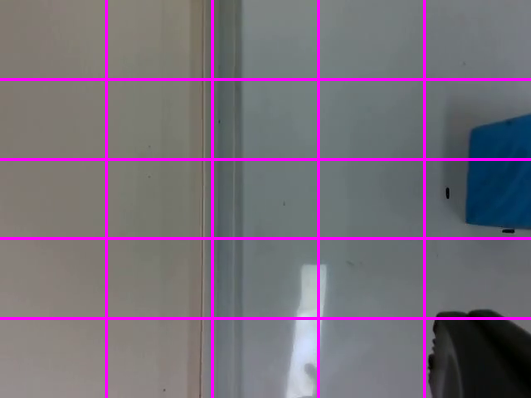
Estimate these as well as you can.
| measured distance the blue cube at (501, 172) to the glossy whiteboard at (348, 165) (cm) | 7 |
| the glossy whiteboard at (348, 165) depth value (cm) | 25 |
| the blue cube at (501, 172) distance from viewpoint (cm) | 24 |
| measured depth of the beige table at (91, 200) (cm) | 22 |
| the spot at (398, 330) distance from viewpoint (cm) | 25 |
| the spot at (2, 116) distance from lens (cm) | 21 |
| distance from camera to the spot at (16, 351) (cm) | 20 |
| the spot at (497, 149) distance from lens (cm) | 24 |
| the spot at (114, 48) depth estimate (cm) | 22 |
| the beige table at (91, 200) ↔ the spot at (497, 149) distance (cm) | 19 |
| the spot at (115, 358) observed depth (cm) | 22 |
